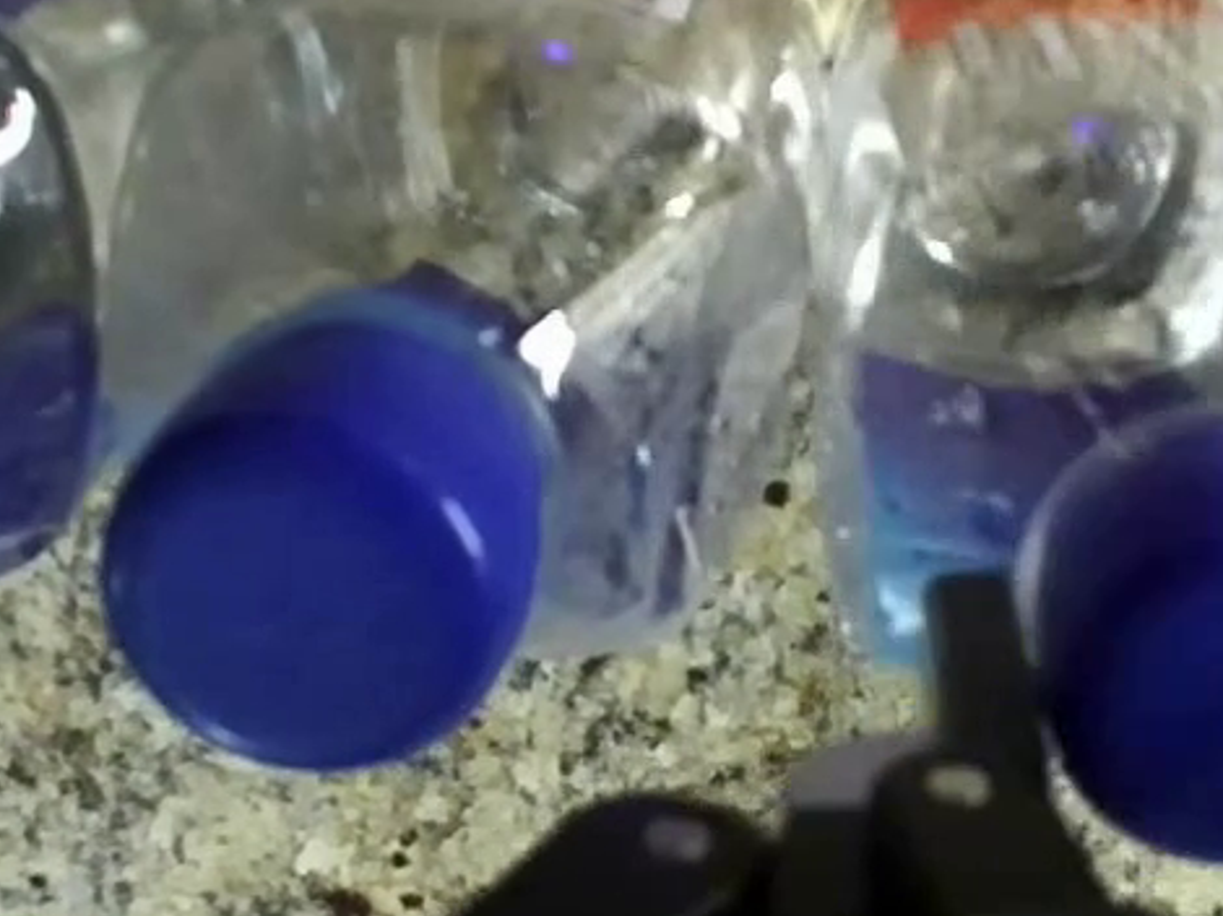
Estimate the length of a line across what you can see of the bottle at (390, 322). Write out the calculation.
Physical size ~ 6.5 cm
Edge pixels: (112, 312), (796, 338)
Size in pixels = sqrt((796 - 112)**2 + (338 - 312)**2) = 684 px
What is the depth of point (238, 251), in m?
0.168
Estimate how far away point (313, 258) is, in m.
0.162
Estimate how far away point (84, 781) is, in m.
0.352
